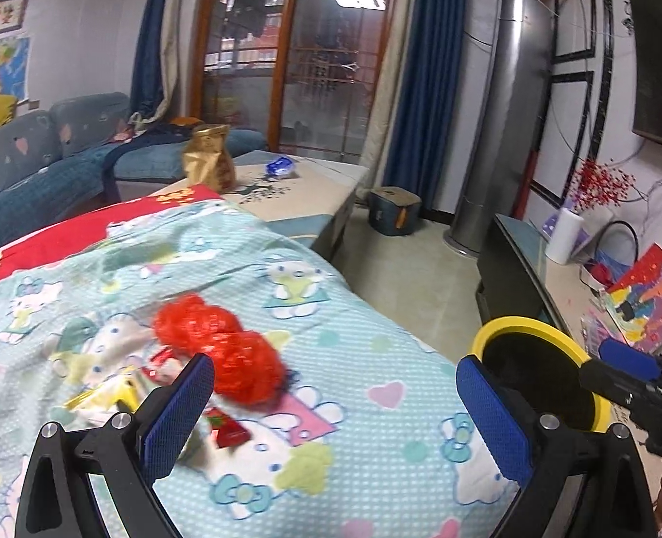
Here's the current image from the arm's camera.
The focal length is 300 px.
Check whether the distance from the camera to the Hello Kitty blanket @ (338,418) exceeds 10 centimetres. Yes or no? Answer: yes
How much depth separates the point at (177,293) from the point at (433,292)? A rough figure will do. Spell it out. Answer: one hundred twelve centimetres
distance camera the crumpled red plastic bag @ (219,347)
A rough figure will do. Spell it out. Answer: twenty centimetres
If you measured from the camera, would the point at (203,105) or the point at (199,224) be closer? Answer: the point at (199,224)
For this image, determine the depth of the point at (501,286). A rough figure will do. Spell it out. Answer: one hundred two centimetres
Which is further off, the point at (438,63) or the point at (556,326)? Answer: the point at (438,63)
